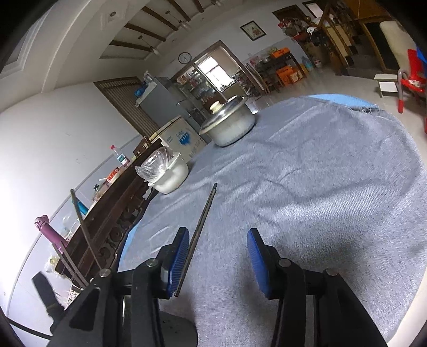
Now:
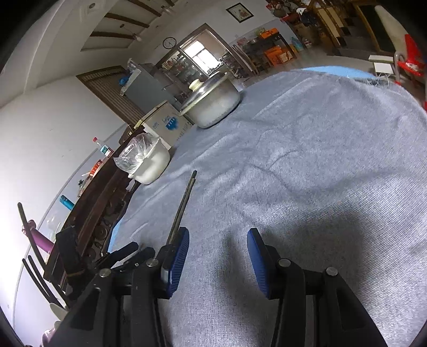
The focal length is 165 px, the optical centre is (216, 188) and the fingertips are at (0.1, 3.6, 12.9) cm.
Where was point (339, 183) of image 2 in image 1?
[329, 191]
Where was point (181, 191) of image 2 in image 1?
[203, 200]
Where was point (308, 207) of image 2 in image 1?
[306, 208]
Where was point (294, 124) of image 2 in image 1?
[299, 148]
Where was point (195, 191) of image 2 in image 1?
[217, 200]
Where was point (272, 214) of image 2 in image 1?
[281, 214]
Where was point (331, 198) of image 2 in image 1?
[322, 201]
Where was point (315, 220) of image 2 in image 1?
[311, 217]
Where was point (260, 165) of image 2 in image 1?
[272, 179]
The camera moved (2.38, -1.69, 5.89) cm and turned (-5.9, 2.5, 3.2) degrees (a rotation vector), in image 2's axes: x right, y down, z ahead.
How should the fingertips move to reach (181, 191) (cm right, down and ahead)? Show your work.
Same point in image 1: (203, 200)
Lens distortion: small
With the camera's turn undone = (203, 200) rotated by (5.9, -2.5, -3.2) degrees = (196, 184)
Shift in x = 196 - 181 = 15 px
Pixels from centre = 196 - 216 = -20 px
Depth = (focal length × move right - pixels from centre × move ahead) / shift = (165 × 2.38 - (-20) × 5.89) / 15 = (392.7 - (-117.8)) / 15 = 510.5 / 15 = 34.0 cm
Right of the camera ≈ -7.4 cm
Down from the camera ≈ 0.6 cm
From the fingertips = (right, down, depth) - fingertips = (-7.4, 0.6, 34.0) - (0.1, 3.6, 12.9) = (-7.5, -3.0, 21.1) cm
Would the fingertips close on that exact spot? no
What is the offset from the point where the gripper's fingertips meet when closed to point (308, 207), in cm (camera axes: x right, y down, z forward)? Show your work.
Same point in image 1: (306, 208)
Lens distortion: significant, but it mostly cancels in the depth
With the camera's turn undone = (306, 208) rotated by (5.9, -2.5, -3.2) degrees = (297, 186)
Shift in y = 186 - 207 = -21 px
Pixels from centre = 186 - 188 = -2 px
Depth = (focal length × move down - pixels from centre × move ahead) / shift = (165 × (-1.69) - (-2) × 5.89) / (-21) = (-278.85 - (-11.78)) / (-21) = -267.07 / (-21) = 12.7 cm
Right of the camera ≈ 8.0 cm
Down from the camera ≈ 1.7 cm
From the fingertips = (right, down, depth) - fingertips = (8.0, 1.7, 12.7) - (0.1, 3.6, 12.9) = (7.9, -1.9, -0.2) cm
Would the fingertips close on that exact spot? no
